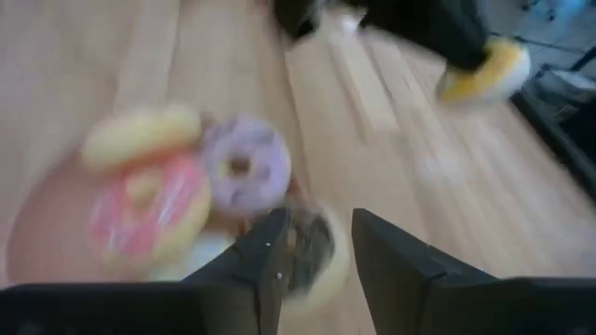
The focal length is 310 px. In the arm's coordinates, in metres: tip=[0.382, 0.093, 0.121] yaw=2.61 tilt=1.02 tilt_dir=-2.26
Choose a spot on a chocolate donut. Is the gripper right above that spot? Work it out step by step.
Chocolate donut: at (312, 247)
Going straight down, the gripper lands at: (262, 306)
Gap right in the picture ≈ 0.017 m
Gap up in the picture ≈ 0.019 m
Picture right, in the arm's axes = (cos(yaw), sin(yaw)) = (cos(2.61), sin(2.61)) = (-0.862, 0.507)
Picture up, in the arm's axes = (-sin(yaw), cos(yaw)) = (-0.507, -0.862)
Move = gap right × picture right + gap up × picture up = 0.017 × (-0.862, 0.507) + 0.019 × (-0.507, -0.862) = (-0.024, -0.008) m
Target = tip + move = (0.382, 0.093) + (-0.024, -0.008) = (0.358, 0.085) m
Length of the move = √((-0.024)² + (-0.008)²) = 0.025 m
Lined up (within 0.02 m)? 0.025 ≥ 0.02, so no
